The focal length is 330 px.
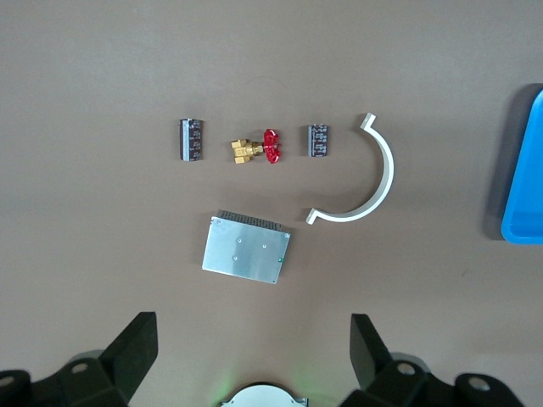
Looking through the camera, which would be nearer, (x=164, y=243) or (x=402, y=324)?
(x=164, y=243)

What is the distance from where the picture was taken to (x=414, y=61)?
1.617 feet

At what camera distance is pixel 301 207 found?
56.2cm

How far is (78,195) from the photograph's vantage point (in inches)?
21.51

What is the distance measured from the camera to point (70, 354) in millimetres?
647

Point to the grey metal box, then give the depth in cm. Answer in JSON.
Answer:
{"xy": [247, 248], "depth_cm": 54.2}

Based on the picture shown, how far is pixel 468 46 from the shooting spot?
19.21 inches

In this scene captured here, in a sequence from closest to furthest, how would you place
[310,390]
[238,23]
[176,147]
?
[238,23]
[176,147]
[310,390]

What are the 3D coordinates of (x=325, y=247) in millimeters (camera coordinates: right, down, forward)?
(91, 71, 585)

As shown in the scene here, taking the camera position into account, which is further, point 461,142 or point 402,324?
point 402,324

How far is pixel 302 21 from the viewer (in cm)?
47.3

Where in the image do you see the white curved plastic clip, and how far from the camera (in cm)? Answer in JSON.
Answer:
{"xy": [388, 174], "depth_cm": 52.3}

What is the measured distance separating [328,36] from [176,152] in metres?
0.292

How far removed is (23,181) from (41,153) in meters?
0.061

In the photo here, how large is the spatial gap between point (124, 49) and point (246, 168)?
0.250m

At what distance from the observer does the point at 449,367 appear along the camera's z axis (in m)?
0.678

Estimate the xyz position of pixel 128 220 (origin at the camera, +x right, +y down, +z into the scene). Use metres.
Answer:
(-0.250, 0.022, 0.562)

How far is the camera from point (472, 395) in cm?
9.1

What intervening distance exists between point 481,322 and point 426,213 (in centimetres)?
27.3
